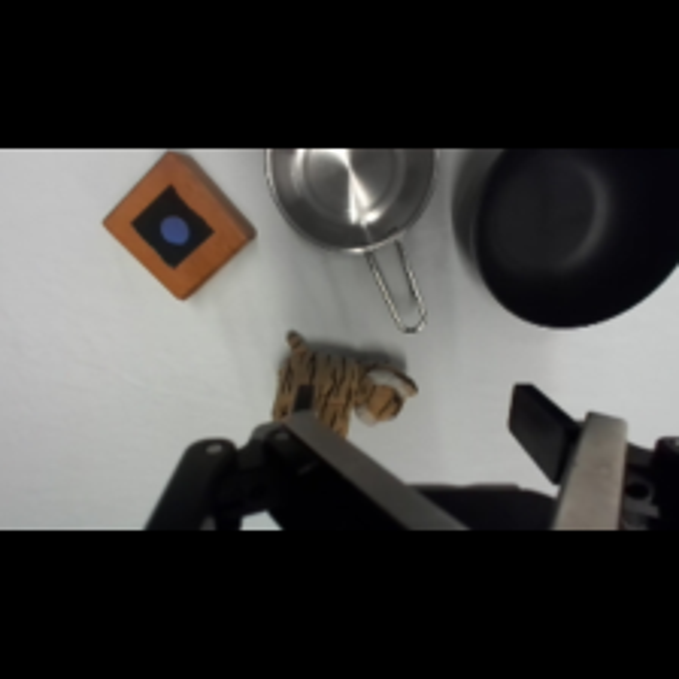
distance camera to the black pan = 349 mm
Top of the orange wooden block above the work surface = 37 mm
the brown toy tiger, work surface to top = 64 mm
